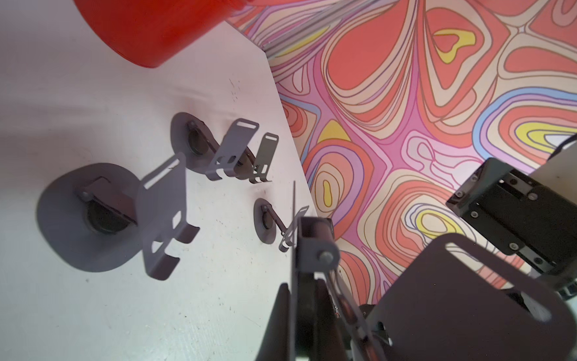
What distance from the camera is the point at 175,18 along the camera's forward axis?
22.0 centimetres

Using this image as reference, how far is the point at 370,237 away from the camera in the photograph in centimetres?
78.6

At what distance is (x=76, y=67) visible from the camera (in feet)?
0.652

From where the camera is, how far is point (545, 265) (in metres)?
0.209

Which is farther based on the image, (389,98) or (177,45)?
(389,98)

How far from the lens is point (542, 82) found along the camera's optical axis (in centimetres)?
56.3

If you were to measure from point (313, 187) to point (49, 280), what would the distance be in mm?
715

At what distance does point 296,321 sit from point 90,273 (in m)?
0.185

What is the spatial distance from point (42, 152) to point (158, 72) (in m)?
0.166

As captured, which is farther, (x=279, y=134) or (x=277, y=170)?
(x=279, y=134)

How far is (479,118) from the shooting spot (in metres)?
0.620

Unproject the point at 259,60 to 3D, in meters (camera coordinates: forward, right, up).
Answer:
(0.644, -0.087, 0.335)

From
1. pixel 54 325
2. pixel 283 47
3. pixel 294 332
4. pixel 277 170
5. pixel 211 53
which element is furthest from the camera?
pixel 283 47

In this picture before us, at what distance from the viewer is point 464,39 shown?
0.600 metres

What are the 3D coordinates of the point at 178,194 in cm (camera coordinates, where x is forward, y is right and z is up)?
(19.3, -9.5, -1.1)

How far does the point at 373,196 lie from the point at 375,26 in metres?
0.508

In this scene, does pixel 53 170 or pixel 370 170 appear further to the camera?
pixel 370 170

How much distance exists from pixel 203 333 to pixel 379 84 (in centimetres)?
73.2

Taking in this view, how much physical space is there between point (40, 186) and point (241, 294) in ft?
0.810

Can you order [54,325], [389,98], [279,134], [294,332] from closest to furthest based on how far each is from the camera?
1. [294,332]
2. [54,325]
3. [279,134]
4. [389,98]

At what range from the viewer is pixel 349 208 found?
78.9 centimetres

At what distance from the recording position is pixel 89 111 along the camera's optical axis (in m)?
0.200

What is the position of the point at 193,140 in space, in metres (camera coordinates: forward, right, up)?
(0.304, -0.132, 0.052)
